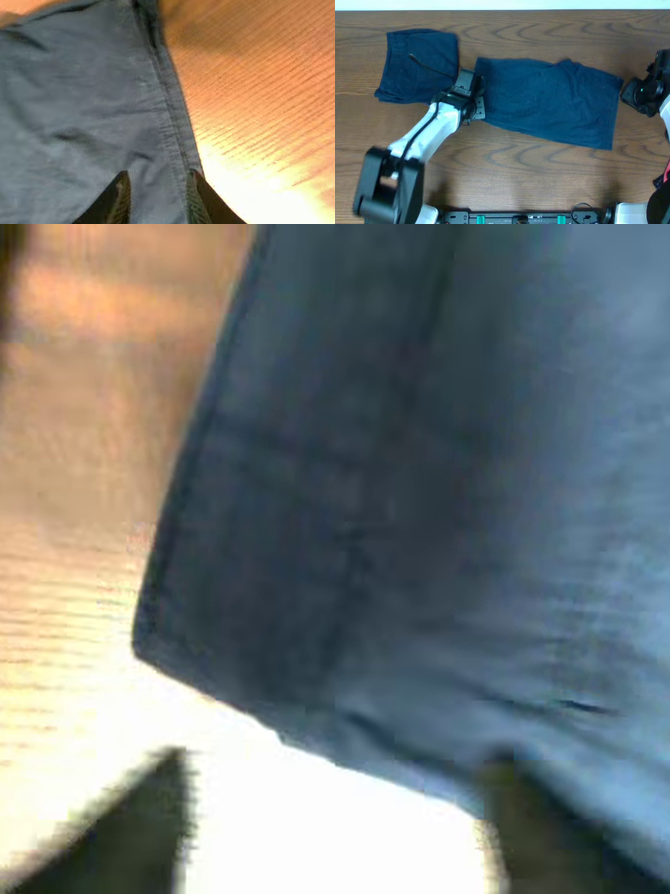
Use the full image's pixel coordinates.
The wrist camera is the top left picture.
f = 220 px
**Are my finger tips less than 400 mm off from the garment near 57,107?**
yep

